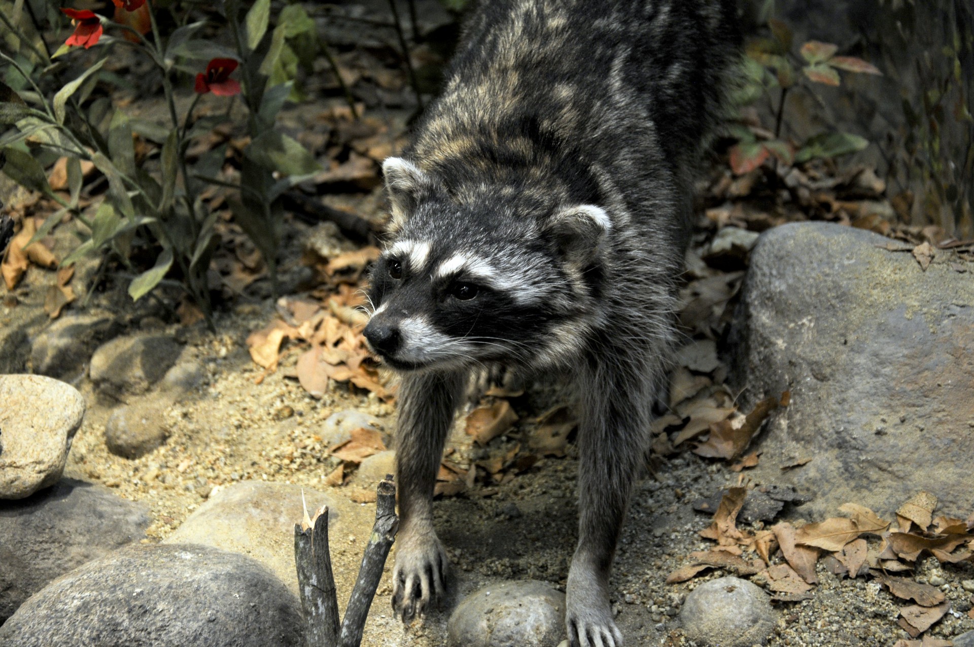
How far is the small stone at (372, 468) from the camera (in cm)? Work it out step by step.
Opposite edges: (355, 477), (395, 461)
True size ≈ 21.7 cm
Size in pixels = √((395 - 355)² + (477 - 461)²) = 43 px
Focal length ≈ 870 px
Distance = focal length · true size / size in pixels = 870 · 21.7 / 43 = 439.0 cm
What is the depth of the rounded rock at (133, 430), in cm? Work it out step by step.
Opposite edges: (105, 433), (168, 433)
True size ≈ 32.3 cm
Size in pixels = 168 - 105 = 63 px
Distance = focal length · true size / size in pixels = 870 · 32.3 / 63 = 446.0 cm
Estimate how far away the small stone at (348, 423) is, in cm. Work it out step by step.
Opposite edges: (322, 438), (371, 415)
True size ≈ 28.7 cm
Size in pixels = √((371 - 322)² + (438 - 415)²) = 54 px
Distance = focal length · true size / size in pixels = 870 · 28.7 / 54 = 462.4 cm
